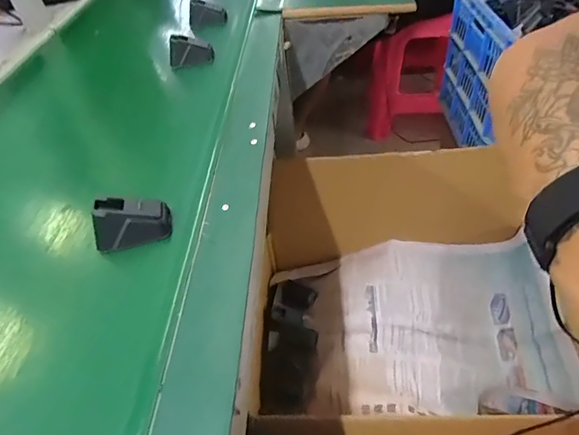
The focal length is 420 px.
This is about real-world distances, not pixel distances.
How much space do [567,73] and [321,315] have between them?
0.643 m

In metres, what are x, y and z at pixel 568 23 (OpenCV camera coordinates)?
(0.167, -0.116, 0.251)

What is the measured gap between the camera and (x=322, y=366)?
717 millimetres

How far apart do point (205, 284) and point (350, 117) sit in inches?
54.80

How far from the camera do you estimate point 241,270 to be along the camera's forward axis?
0.360 m

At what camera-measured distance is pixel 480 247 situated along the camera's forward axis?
0.821m

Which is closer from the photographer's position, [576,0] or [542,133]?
[542,133]

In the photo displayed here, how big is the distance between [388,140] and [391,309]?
932 millimetres

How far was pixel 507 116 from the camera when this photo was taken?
9.85 inches

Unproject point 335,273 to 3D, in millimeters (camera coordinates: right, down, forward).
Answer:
(91, 111, 838)

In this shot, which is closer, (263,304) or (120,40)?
(263,304)

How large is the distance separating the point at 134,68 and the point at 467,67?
83.3 centimetres

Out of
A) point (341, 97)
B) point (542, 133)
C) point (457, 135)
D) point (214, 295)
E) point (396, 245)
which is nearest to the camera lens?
point (542, 133)

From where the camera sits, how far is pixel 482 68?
822 millimetres

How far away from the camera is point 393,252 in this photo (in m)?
0.810

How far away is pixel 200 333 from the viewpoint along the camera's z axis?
1.124ft

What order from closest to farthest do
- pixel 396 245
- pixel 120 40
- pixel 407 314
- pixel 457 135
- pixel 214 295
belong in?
pixel 214 295, pixel 407 314, pixel 396 245, pixel 457 135, pixel 120 40

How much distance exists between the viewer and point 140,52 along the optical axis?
3.869 ft

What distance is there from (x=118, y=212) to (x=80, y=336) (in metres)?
0.898

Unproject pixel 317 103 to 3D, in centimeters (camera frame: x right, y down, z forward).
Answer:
(11.1, -45.1, 166.7)

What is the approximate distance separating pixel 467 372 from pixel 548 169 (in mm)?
592

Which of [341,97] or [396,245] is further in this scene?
[341,97]

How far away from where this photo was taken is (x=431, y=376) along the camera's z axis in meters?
0.688
